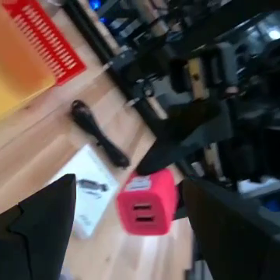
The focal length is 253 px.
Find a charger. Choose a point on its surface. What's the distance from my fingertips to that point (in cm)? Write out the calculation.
Where the fingertips would meet: pixel (132, 186), depth ≈ 11.0 cm
Charger: pixel (146, 204), depth ≈ 15.9 cm
Ahead = object depth - fingertip depth = 15.9 - 11.0 = 4.9 cm
Right of the fingertips ≈ 1.4 cm
Down from the fingertips ≈ 2.0 cm
Straight-line distance = √(ahead² + right² + down²) = √(4.9² + 1.4² + 2.0²) = 5.5 cm
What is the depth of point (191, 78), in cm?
21.0
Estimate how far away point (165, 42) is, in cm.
55.3
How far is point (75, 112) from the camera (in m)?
0.42
